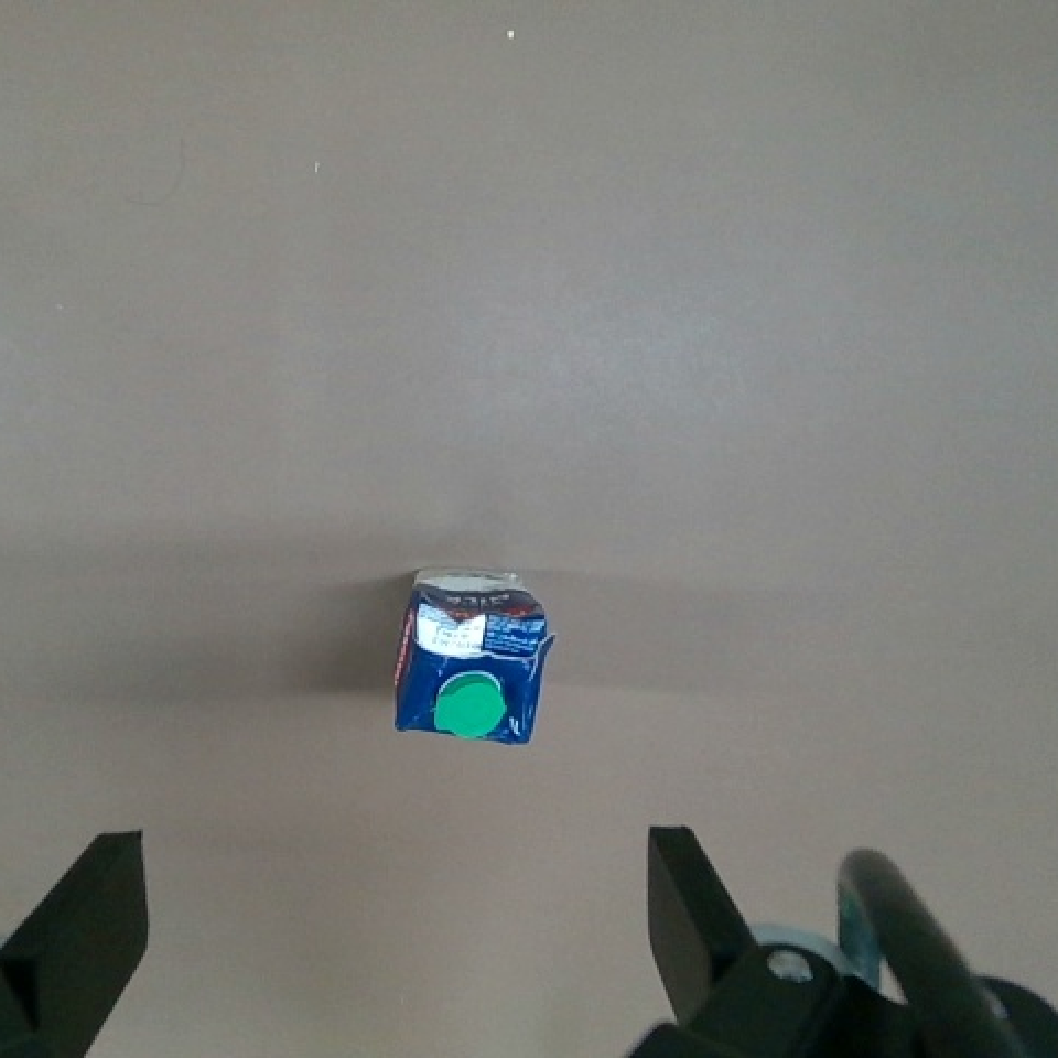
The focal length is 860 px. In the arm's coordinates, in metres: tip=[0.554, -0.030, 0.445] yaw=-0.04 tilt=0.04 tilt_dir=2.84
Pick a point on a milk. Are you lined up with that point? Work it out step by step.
Milk: at (472, 657)
Spot straight below the gripper: (456, 549)
Error right in the image ≈ 0.013 m
Error up in the image ≈ -0.026 m
Image right, in the arm's axes = (cos(yaw), sin(yaw)) = (cos(-0.04), sin(-0.04)) = (0.999, -0.040)
Image up, in the arm's axes = (-sin(yaw), cos(yaw)) = (0.040, 0.999)
Move = error right · image right + error up · image up = 0.013 · (0.999, -0.040) + (-0.026) · (0.040, 0.999) = (0.012, -0.026) m
Target = tip + move = (0.554, -0.030) + (0.012, -0.026) = (0.566, -0.056) m
Length of the move = √(0.012² + (-0.026)²) = 0.029 m
Lined up (within 0.02 m)? 0.029 ≥ 0.02, so no
